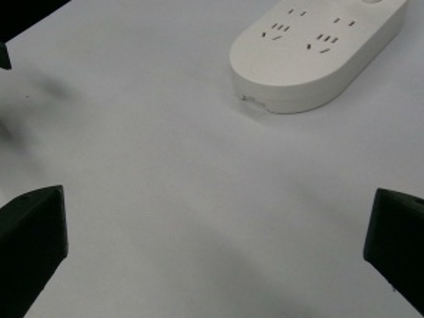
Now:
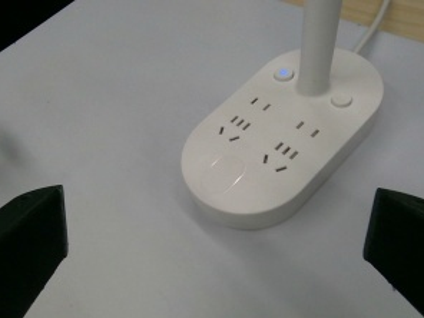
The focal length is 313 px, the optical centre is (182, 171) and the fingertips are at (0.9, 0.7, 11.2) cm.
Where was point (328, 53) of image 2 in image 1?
out of view
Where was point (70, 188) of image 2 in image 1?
[118, 108]
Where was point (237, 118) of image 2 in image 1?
[276, 24]
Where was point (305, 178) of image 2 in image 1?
[349, 52]
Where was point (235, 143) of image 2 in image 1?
[278, 41]
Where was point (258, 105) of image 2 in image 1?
[295, 13]
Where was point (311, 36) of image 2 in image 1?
out of view
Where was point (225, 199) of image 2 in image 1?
[274, 77]
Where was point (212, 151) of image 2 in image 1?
[257, 48]
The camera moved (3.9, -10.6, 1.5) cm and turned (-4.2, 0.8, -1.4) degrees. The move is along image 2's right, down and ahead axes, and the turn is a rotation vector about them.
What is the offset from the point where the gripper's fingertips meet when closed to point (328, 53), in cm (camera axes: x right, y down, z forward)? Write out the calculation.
Match in image 1: out of view, so can't triangulate
Estimated depth: about 21.2 cm
Right of the camera: about 10.0 cm
Down from the camera: about -8.1 cm
Offset = (right, down, depth) - fingertips = (10.0, -8.1, 21.2) - (0.9, 0.7, 11.2) = (9.1, -8.8, 10.0) cm
Is that point where the fingertips would close? no
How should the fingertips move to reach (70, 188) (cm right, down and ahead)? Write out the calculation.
Match in image 1: (118, 108)
Lens distortion: small
Corrected for the turn = (118, 108) rotated by (4.2, -0.8, 1.4) degrees = (114, 82)
Shift in y = 82 - 188 = -106 px
Pixels from centre = 82 - 171 = -89 px
Depth = (focal length * move down - pixels from centre * move ahead) / shift = (313 * (-10.6) - (-89) * 1.5) / (-106) = (-3317.8 - (-133.5)) / (-106) = -3184.3 / (-106) = 30.0 cm
Right of the camera = (x - centre x) * depth / focal length = (70 - 182) * 30.0 / 313 = -10.7 cm
Down from the camera = (y - centre y) * depth / focal length = (188 - 171) * 30.0 / 313 = 1.6 cm
Offset = (right, down, depth) - fingertips = (-10.7, 1.6, 30.0) - (0.9, 0.7, 11.2) = (-11.6, 0.9, 18.8) cm
Is that point where the fingertips would close? no
